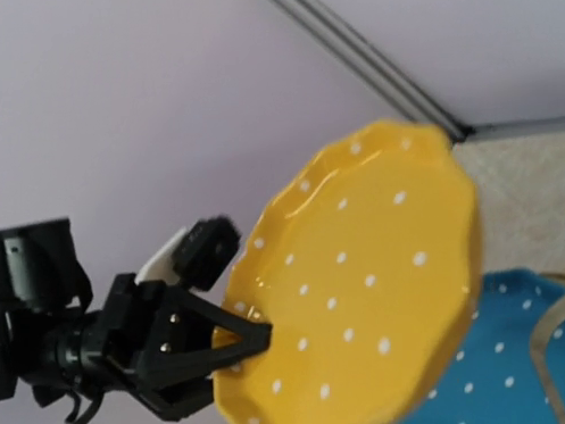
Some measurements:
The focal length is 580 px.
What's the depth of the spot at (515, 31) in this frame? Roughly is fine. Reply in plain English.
Maybe 21 in.

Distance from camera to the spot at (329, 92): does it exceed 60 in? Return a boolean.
False

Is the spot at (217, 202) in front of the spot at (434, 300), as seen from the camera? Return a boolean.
False

